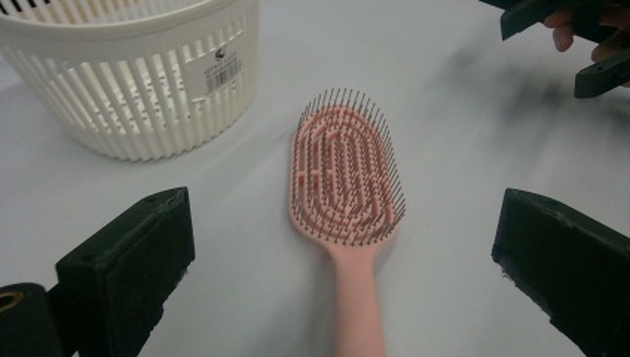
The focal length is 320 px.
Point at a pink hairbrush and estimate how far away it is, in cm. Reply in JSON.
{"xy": [346, 200], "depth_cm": 20.7}
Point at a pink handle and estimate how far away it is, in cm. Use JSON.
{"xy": [360, 330], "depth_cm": 15.1}
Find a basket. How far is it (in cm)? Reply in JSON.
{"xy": [137, 67], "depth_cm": 16.3}
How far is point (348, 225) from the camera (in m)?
0.191
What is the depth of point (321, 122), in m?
0.245
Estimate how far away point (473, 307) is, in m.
0.191
